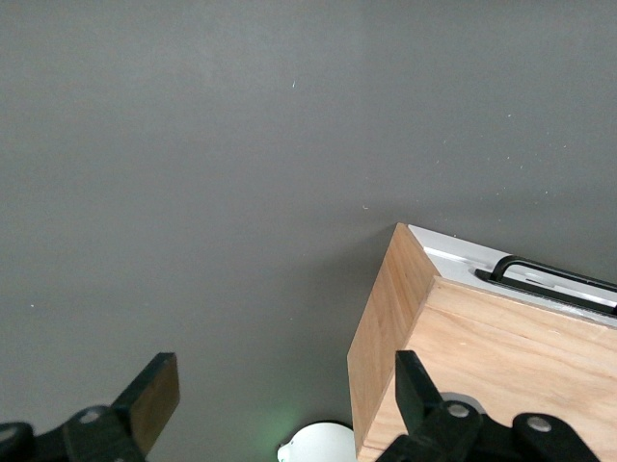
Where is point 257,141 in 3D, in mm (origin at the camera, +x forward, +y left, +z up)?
(545, 78, 136)

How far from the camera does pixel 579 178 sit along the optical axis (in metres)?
0.55

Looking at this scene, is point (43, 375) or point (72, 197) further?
point (43, 375)

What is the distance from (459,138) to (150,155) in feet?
1.49

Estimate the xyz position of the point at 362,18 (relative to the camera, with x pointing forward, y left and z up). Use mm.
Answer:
(490, -67, 286)

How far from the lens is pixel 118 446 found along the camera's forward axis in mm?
87

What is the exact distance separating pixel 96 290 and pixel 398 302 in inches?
19.80

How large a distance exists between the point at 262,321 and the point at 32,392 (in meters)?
0.48

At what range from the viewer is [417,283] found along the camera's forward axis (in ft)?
1.38

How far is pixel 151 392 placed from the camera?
12.7cm

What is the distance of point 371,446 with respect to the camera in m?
0.44

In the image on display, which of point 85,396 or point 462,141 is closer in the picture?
point 462,141

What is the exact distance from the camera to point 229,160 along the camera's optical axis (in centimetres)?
55.5

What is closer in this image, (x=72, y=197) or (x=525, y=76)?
(x=525, y=76)

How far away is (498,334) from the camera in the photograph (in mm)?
389

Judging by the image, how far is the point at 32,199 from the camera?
0.58 meters

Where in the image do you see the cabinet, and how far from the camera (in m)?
(463, 357), 0.400 m

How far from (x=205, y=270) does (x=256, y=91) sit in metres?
0.29
